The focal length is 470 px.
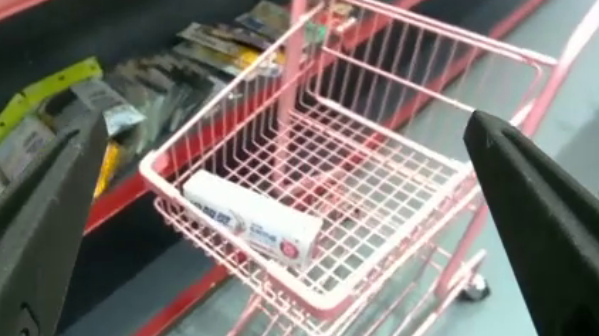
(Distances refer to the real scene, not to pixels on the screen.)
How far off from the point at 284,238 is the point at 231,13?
0.825 meters

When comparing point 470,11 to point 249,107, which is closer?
point 249,107

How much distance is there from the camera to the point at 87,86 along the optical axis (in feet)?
2.915

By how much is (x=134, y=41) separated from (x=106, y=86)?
19.9 cm

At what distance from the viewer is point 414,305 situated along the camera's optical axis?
1.260 meters

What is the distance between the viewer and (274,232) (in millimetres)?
601

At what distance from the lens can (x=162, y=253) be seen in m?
1.220

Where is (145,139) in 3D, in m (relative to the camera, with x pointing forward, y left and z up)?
(0.879, 0.301, 0.054)

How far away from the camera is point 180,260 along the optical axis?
119.6 cm

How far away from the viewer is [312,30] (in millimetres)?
1145

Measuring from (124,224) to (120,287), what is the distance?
0.174 metres

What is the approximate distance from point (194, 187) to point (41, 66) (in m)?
0.542

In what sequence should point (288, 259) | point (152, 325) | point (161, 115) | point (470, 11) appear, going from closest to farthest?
point (288, 259) → point (161, 115) → point (152, 325) → point (470, 11)

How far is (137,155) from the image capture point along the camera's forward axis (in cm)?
86.9

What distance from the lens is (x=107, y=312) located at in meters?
1.106

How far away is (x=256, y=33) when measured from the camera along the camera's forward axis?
3.768 ft

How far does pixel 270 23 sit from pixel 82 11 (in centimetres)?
46.0

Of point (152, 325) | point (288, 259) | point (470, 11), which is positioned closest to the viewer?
point (288, 259)

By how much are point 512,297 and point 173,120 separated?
3.222ft

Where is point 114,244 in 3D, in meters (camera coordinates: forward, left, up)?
(1.100, 0.452, -0.187)

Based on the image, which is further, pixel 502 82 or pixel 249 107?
pixel 502 82

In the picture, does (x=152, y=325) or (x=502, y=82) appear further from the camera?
(x=502, y=82)

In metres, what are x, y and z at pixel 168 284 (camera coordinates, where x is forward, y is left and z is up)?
(1.155, 0.333, -0.291)
